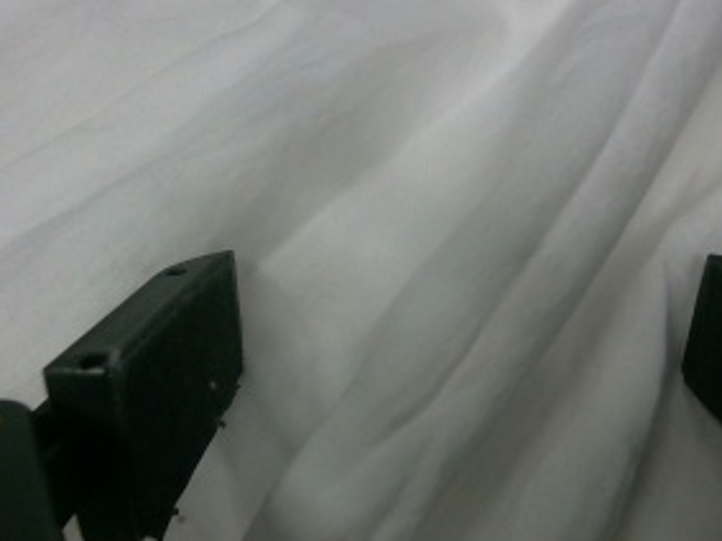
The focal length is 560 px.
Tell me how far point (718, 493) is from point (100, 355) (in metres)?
0.095

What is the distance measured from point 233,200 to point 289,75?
0.122ft

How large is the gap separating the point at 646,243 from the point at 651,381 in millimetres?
42

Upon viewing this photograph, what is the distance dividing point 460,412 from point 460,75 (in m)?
0.085

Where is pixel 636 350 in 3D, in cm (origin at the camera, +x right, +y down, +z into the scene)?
(4.8, 1.4, 9.2)

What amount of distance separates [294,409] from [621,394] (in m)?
0.057

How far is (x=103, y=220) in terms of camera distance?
135 millimetres

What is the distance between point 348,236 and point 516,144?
0.047 m

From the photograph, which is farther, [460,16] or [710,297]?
[460,16]

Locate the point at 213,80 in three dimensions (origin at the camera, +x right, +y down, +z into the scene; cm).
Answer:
(-3.9, -5.0, 14.9)

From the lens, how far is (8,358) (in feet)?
0.406

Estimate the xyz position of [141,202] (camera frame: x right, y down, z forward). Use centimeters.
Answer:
(-5.1, -1.6, 13.5)

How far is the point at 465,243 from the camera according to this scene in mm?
125

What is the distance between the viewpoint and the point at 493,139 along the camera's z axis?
134mm

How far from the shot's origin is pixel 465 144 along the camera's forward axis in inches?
5.29

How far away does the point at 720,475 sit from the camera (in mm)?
87

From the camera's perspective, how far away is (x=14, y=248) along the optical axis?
0.136 metres

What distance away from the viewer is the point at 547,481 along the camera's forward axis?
105 mm

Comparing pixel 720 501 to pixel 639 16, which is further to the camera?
pixel 639 16

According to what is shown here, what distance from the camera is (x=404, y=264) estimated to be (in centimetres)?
12.7
